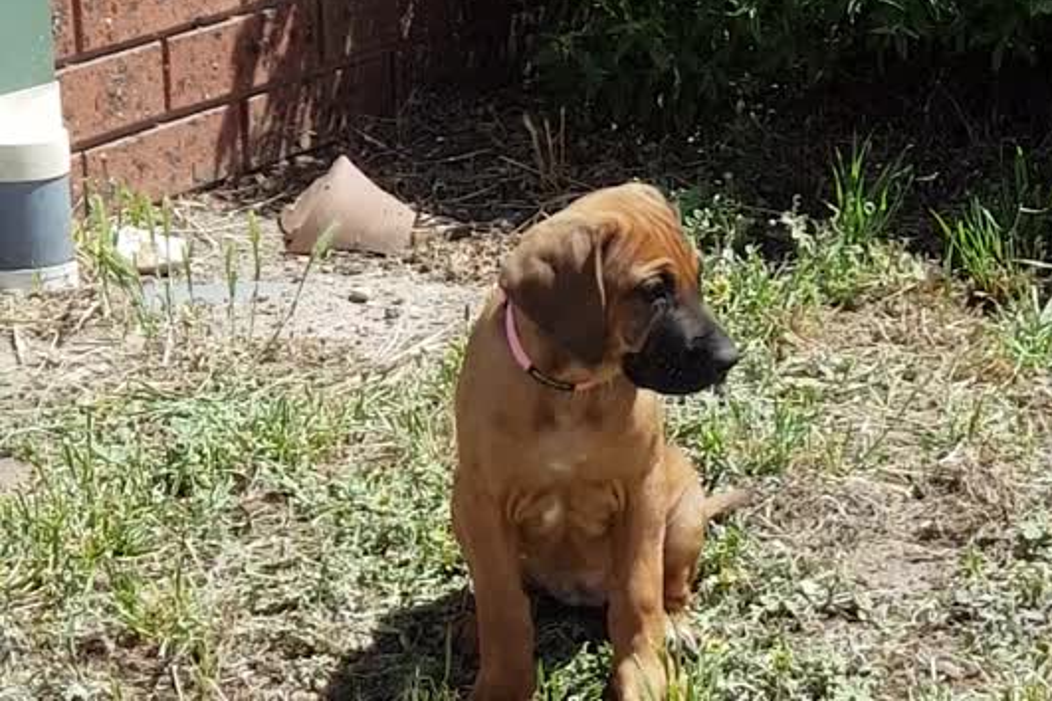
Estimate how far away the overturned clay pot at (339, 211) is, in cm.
590.2
